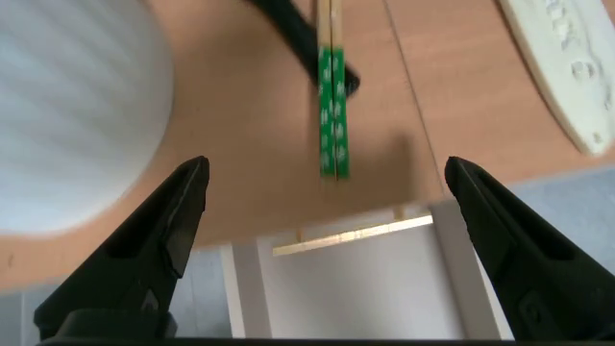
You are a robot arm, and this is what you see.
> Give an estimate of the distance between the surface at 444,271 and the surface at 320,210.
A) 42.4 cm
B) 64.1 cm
A
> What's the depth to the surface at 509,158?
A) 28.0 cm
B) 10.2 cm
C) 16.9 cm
C
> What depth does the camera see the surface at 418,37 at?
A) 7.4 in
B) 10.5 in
A
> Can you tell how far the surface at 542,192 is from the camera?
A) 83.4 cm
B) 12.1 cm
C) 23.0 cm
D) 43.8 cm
A
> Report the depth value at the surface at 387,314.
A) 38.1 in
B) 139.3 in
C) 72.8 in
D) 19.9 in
D
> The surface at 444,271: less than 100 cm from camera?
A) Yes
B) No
A
